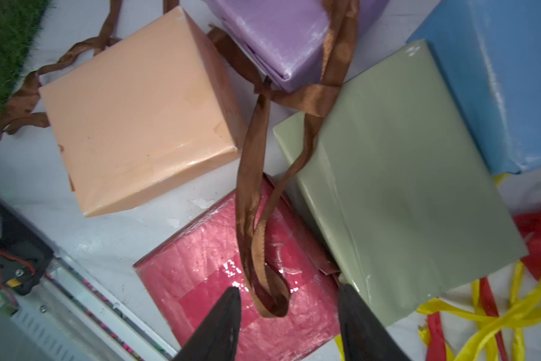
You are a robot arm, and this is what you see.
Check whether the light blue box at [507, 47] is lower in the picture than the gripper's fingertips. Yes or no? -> No
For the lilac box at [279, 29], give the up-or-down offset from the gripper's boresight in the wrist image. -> Up 112 mm
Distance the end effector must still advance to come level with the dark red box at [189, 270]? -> 58 mm
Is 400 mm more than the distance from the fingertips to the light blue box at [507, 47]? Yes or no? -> Yes
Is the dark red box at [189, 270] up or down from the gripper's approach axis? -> Down
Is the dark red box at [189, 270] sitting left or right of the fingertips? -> Left
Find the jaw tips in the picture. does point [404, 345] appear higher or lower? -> Lower
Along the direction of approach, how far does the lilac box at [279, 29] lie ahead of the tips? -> 120 mm
